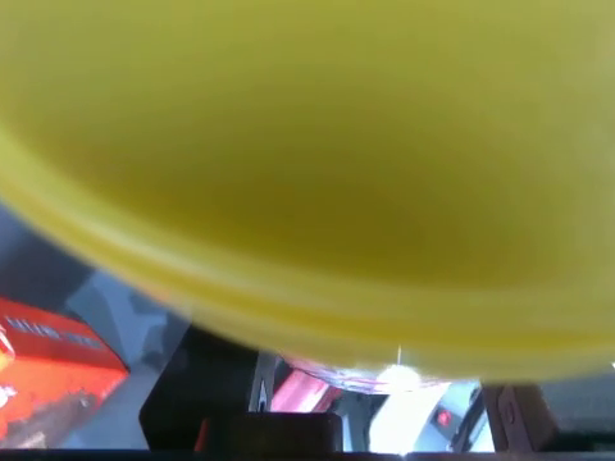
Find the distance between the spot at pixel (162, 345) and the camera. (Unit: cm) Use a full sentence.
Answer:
The spot at pixel (162, 345) appears at a camera distance of 23.6 cm.
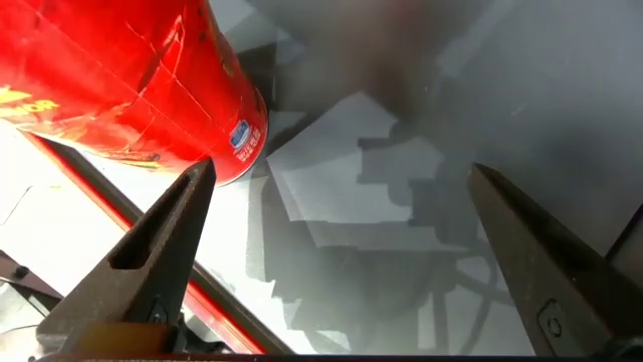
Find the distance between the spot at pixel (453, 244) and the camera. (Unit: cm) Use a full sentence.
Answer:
The spot at pixel (453, 244) appears at a camera distance of 16.4 cm.
